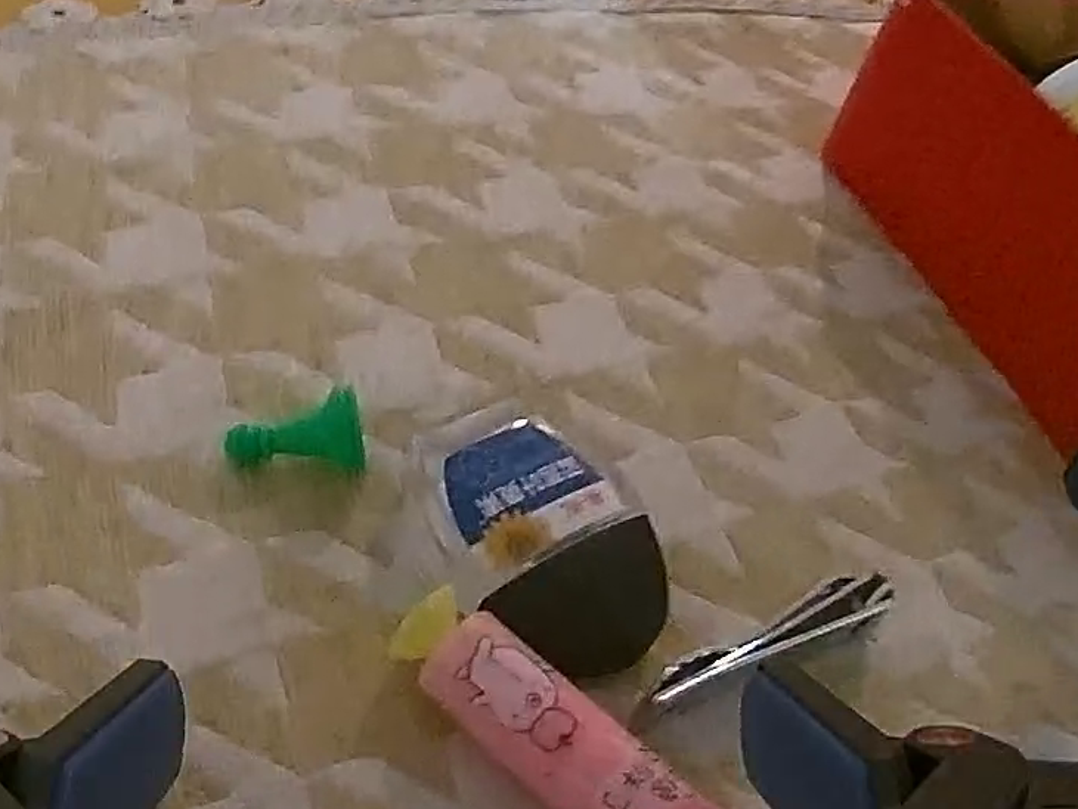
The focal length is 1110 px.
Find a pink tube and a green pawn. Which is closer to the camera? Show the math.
Pink tube: pixel (573, 753), depth: about 15.9 cm
Green pawn: pixel (300, 439), depth: about 19.7 cm
Compare the depths: 15.9 < 19.7
Answer: pink tube
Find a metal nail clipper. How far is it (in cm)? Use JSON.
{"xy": [826, 617], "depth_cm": 19.3}
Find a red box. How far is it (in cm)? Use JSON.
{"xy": [1038, 273], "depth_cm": 24.7}
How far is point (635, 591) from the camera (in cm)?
18.5
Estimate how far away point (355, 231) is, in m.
0.25
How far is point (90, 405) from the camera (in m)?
0.20
